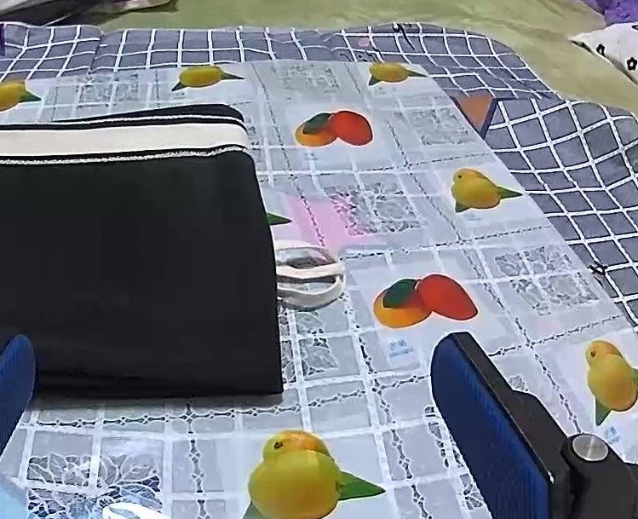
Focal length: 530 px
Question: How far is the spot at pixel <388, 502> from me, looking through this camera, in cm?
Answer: about 28.0cm

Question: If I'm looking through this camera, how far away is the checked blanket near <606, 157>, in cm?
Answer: about 54.8cm

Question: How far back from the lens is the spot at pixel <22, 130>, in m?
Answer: about 0.397m

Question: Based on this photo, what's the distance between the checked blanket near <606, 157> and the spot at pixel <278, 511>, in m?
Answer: about 0.520m

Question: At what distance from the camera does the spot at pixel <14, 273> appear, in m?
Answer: about 0.311m

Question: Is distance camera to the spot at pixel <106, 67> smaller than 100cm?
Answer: yep

